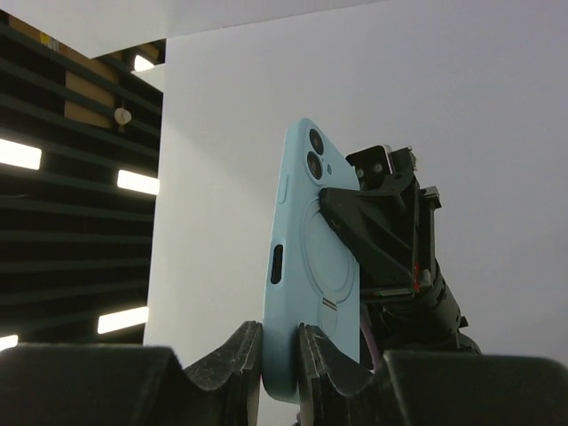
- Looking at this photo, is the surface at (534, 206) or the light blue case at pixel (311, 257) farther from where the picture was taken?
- I'd go with the surface at (534, 206).
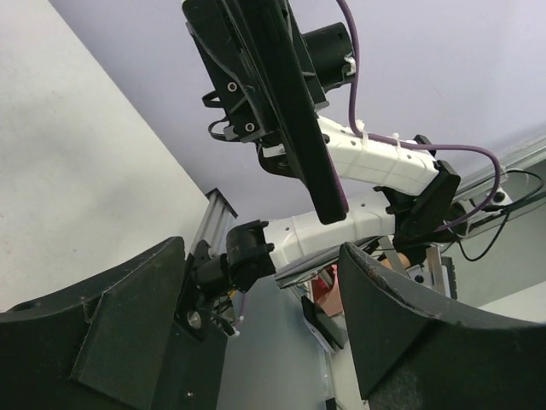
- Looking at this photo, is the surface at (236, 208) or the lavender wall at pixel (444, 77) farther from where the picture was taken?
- I'd go with the surface at (236, 208).
